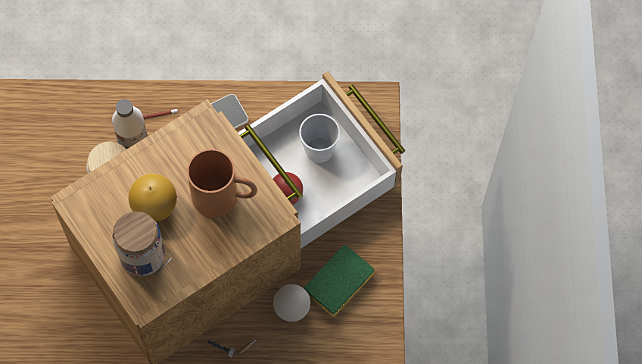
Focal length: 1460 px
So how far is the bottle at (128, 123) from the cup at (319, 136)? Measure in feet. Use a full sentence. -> The bottle at (128, 123) and the cup at (319, 136) sit about 1.2 feet from each other.
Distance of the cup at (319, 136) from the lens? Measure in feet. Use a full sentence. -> From the lens, the cup at (319, 136) is about 9.1 feet away.
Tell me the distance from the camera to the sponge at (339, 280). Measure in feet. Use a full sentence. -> In camera coordinates, the sponge at (339, 280) has a depth of 8.7 feet.
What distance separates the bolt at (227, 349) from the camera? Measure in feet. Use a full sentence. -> In camera coordinates, the bolt at (227, 349) has a depth of 8.6 feet.
